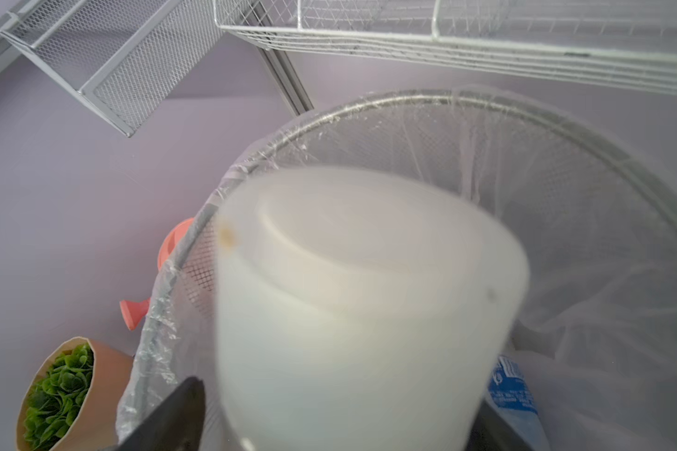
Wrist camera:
On a centred gripper, which side is a bumper pad against the blue label at column 511, row 396 least needed, left or right?
Answer:
Left.
If I tell someone to run a cable straight from the camera to one object, which needs more cable, the blue label at column 511, row 396 or the pink watering can at column 133, row 309?
Answer:
The pink watering can.
If a printed copy of the photo were rotated by 180 degrees twice, where would the pink watering can at column 133, row 309 be, right or left?
Answer:
Left.
In pixel coordinates, is x of the blue label at column 511, row 396 minus x of the pink watering can at column 133, row 309 positive or negative?
Answer:
Positive.
